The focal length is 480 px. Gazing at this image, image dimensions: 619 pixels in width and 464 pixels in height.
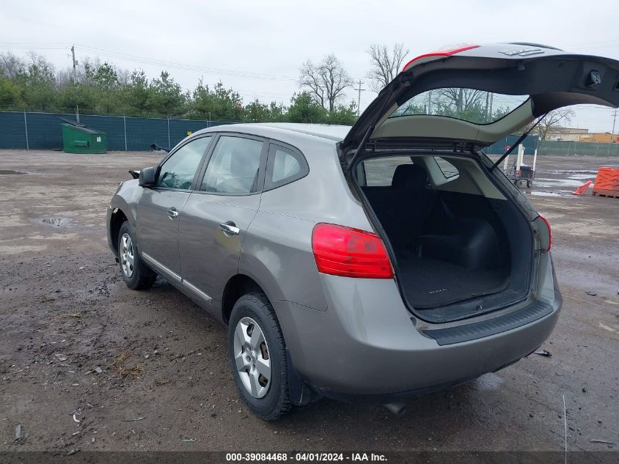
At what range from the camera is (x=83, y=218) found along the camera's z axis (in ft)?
29.2

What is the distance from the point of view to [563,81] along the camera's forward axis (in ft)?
7.21

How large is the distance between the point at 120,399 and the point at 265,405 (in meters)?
1.00

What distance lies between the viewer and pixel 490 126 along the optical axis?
3.18 m

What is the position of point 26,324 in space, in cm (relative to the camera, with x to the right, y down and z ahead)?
(-244, 80, 415)

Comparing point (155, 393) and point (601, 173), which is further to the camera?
point (601, 173)

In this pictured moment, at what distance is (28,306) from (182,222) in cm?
205

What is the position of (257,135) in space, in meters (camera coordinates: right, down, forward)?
(-0.37, -0.68, 3.39)

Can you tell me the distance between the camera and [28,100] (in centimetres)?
3311

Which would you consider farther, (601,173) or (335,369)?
(601,173)

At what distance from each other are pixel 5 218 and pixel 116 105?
29.4 metres

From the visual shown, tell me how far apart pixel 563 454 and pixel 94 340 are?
3.40 m

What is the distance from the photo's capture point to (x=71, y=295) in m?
4.90

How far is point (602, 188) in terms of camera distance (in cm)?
1498

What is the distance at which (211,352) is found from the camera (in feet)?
12.3

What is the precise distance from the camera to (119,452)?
8.54 feet

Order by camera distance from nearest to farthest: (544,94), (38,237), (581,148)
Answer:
(544,94) → (38,237) → (581,148)

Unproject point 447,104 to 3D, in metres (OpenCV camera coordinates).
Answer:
(0.81, -0.74, 2.81)

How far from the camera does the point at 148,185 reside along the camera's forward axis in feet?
14.4

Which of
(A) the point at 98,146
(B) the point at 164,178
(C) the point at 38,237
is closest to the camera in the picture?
(B) the point at 164,178

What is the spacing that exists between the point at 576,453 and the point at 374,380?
1.38 meters

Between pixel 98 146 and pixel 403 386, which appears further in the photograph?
pixel 98 146

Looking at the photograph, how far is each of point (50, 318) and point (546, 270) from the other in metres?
4.06
